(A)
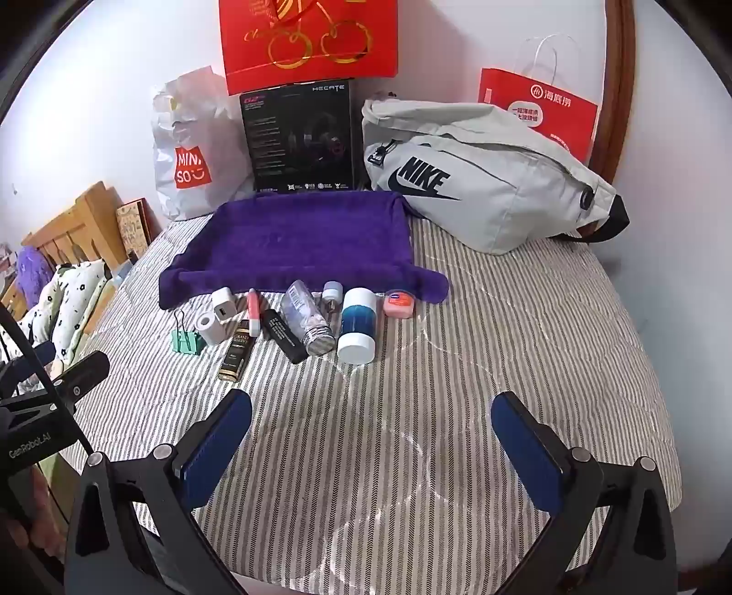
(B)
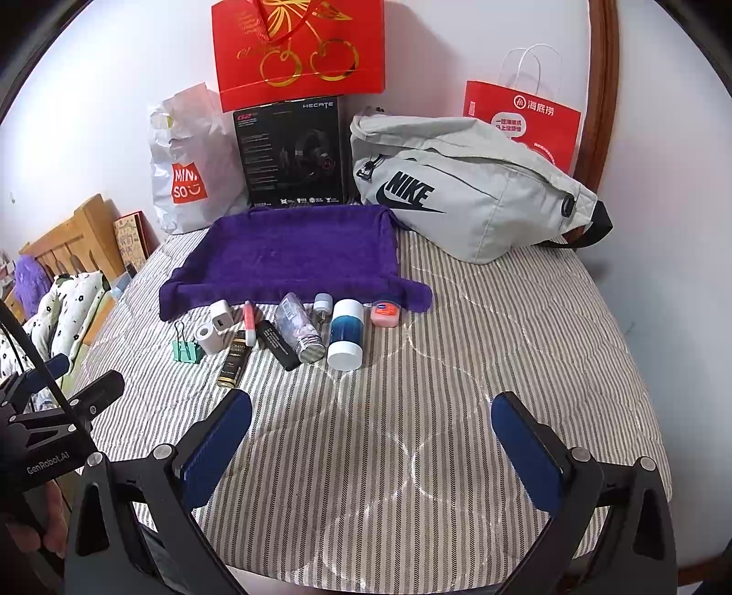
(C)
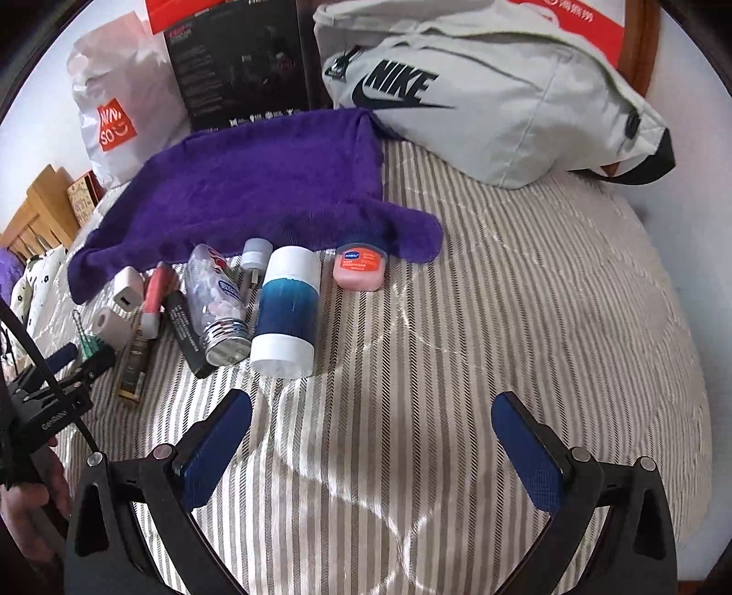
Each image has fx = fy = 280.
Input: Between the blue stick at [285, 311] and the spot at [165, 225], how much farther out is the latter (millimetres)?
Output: approximately 89 millimetres
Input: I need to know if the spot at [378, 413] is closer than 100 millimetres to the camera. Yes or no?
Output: no
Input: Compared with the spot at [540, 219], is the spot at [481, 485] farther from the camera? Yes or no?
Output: no
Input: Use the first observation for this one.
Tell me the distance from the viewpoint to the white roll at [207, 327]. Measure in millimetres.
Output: approximately 276 millimetres
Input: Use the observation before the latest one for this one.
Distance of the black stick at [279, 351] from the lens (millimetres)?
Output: approximately 301 millimetres
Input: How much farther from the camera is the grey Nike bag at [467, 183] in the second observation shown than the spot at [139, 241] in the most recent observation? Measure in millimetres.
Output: 166 millimetres
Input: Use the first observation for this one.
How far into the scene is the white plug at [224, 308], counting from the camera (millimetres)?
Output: approximately 310 millimetres
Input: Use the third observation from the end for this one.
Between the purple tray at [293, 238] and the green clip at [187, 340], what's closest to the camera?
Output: the green clip
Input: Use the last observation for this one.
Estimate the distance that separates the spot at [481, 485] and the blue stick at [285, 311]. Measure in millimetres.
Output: approximately 144 millimetres
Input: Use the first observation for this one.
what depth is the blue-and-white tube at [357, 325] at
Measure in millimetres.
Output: approximately 270 millimetres
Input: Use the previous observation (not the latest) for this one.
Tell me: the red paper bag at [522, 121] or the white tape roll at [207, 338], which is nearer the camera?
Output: the white tape roll
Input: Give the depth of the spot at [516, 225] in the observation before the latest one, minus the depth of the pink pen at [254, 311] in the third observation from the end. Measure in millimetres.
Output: 46 millimetres
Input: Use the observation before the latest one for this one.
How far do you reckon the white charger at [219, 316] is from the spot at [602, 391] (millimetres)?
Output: approximately 493 millimetres
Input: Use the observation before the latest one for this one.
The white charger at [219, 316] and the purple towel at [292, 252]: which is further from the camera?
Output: the purple towel
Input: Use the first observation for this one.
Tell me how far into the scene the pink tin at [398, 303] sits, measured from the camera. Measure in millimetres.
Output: approximately 306 millimetres
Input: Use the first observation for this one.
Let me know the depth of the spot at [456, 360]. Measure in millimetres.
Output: approximately 277 millimetres
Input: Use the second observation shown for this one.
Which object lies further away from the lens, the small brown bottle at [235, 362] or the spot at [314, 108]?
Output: the spot at [314, 108]
